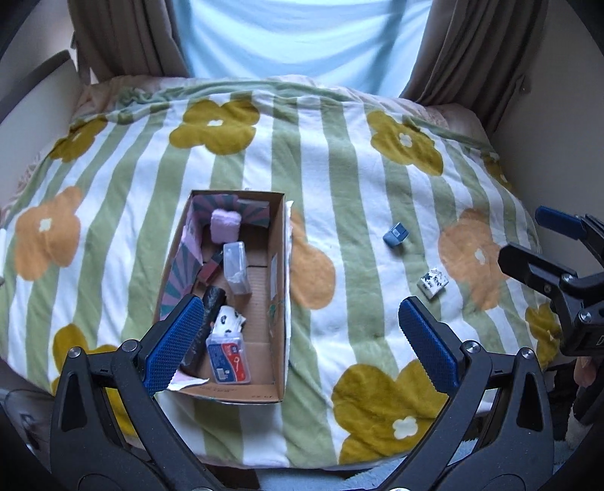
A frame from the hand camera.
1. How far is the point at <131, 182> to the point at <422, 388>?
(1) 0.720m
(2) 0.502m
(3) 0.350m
1
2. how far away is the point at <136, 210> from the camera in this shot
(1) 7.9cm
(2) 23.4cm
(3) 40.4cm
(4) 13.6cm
3
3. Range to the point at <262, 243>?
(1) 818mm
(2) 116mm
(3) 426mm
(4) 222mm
3
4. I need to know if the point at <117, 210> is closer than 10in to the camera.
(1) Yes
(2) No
2
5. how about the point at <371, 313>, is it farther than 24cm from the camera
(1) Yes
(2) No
1
